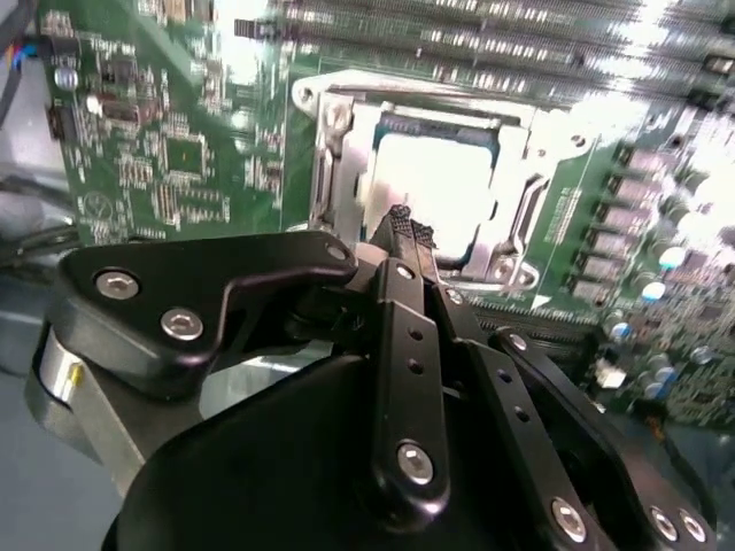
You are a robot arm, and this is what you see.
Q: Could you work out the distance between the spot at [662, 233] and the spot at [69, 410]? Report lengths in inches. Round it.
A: around 7 inches
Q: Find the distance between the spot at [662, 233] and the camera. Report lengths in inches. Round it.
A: around 7 inches
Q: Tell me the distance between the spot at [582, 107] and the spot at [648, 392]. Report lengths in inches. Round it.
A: around 5 inches
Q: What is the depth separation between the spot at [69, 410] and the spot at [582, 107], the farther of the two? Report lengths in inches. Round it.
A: around 3 inches
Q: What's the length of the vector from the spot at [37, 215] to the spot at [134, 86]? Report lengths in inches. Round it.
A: around 4 inches
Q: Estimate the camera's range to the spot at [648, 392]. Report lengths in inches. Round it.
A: around 8 inches
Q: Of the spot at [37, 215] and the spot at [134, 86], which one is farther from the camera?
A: the spot at [37, 215]
